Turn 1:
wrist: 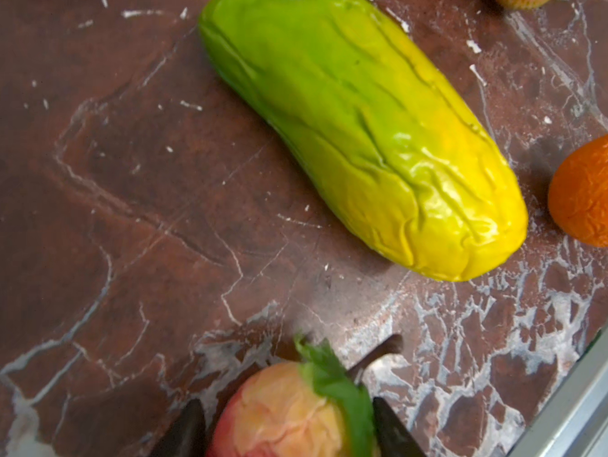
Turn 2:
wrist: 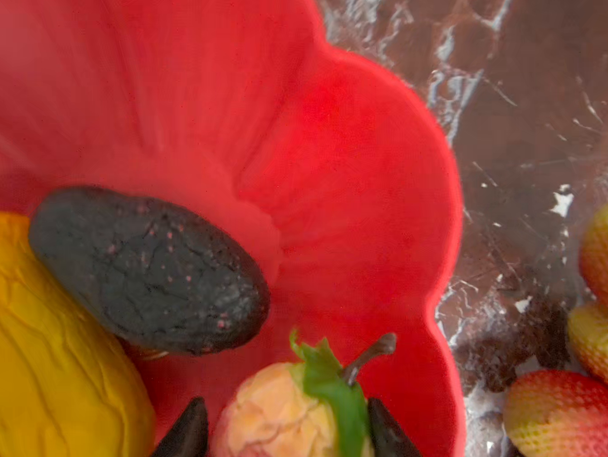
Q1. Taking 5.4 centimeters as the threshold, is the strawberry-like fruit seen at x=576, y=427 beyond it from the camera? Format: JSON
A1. {"estimate": true}

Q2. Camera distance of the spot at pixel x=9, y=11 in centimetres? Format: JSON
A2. {"estimate_cm": 11.1}

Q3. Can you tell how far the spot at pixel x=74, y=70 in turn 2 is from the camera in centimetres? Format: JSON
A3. {"estimate_cm": 12.6}

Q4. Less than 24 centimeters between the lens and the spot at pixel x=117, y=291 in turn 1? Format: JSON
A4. {"estimate": true}

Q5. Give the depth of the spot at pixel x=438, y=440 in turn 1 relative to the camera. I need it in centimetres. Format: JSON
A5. {"estimate_cm": 12.6}

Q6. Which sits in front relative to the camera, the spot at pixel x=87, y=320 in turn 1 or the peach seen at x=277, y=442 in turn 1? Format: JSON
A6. {"estimate": "peach seen at x=277, y=442 in turn 1"}

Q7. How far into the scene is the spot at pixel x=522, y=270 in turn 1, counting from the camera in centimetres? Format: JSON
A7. {"estimate_cm": 15.4}

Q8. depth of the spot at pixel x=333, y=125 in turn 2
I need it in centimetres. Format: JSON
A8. {"estimate_cm": 11.7}

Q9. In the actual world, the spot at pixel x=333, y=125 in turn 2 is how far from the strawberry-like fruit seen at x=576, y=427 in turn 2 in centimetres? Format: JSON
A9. {"estimate_cm": 12.9}

